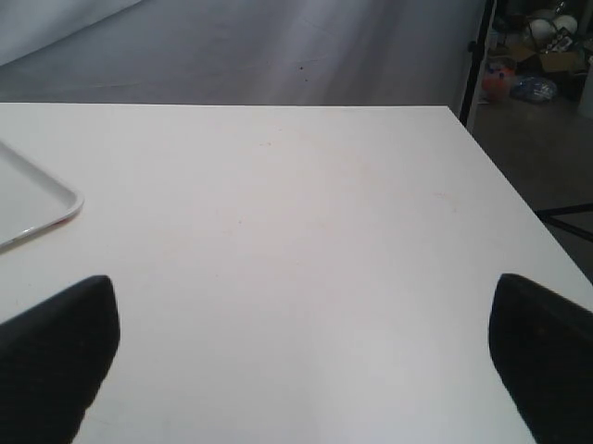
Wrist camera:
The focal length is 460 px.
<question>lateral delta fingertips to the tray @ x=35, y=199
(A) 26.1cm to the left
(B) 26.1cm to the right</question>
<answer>(A) 26.1cm to the left</answer>
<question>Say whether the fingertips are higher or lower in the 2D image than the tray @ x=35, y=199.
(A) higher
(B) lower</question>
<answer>(B) lower</answer>
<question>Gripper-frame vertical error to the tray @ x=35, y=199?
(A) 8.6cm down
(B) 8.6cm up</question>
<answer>(A) 8.6cm down</answer>
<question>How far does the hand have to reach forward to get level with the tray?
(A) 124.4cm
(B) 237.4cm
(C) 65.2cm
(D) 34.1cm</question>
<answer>(D) 34.1cm</answer>
